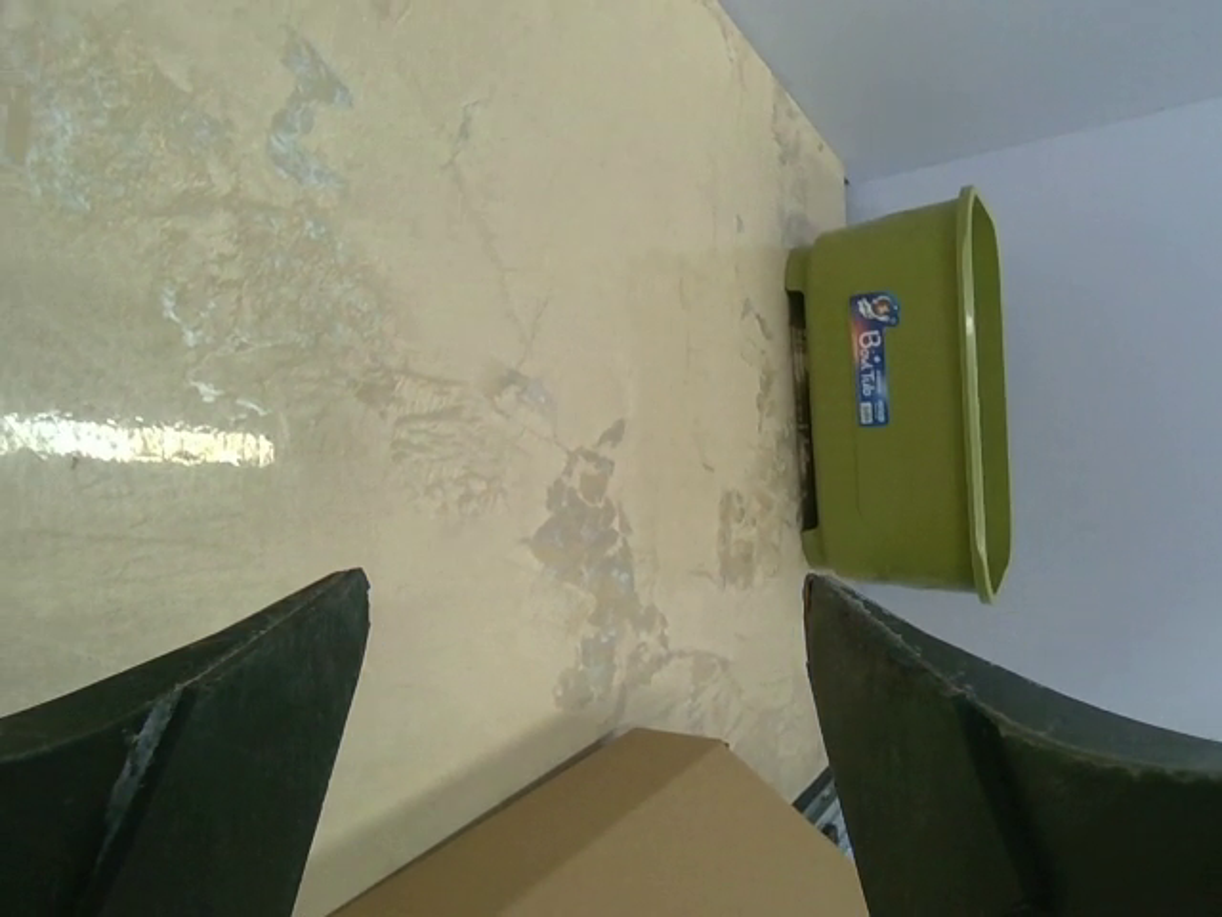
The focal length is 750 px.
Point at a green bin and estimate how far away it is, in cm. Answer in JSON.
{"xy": [902, 287], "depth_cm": 64.8}
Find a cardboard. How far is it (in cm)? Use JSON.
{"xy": [659, 826], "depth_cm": 33.7}
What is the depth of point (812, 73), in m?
0.724
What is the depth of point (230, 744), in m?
0.095
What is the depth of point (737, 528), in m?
0.607
